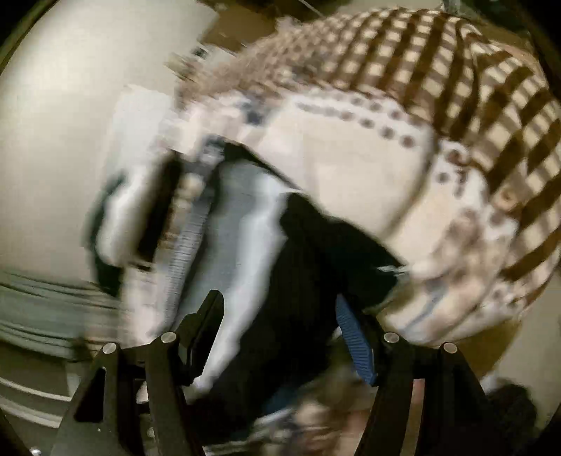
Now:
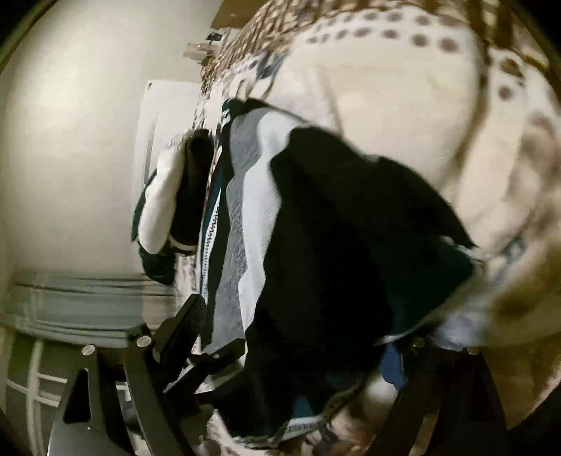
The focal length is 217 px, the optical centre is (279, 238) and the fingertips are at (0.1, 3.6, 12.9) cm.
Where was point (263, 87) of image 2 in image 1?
[252, 135]
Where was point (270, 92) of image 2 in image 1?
[258, 142]
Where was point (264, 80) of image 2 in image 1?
[254, 127]
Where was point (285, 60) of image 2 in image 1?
[277, 115]
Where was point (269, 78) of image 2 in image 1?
[259, 127]
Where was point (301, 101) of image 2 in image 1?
[286, 161]
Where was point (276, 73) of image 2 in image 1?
[266, 125]
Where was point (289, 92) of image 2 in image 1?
[276, 148]
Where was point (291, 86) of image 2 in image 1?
[278, 144]
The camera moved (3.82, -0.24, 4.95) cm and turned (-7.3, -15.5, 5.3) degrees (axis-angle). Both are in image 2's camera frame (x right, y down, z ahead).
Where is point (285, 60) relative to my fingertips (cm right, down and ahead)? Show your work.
Same point in image 1: (277, 115)
Lens distortion: too large to triangulate
Estimated depth ≈ 17.0 cm
Right of the camera ≈ 0.7 cm
Down from the camera ≈ -18.7 cm
Offset = (right, down, depth) − fingertips = (0.7, -18.7, 17.0) − (0.1, 3.6, 12.9) = (0.6, -22.3, 4.1) cm
Would the fingertips close on that exact spot? no
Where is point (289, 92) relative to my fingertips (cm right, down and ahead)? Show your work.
Same point in image 1: (276, 148)
Lens distortion: too large to triangulate
Estimated depth ≈ 16.6 cm
Right of the camera ≈ 1.0 cm
Down from the camera ≈ -13.4 cm
Offset = (right, down, depth) − fingertips = (1.0, -13.4, 16.6) − (0.1, 3.6, 12.9) = (0.9, -17.0, 3.7) cm
Would the fingertips close on that exact spot? no
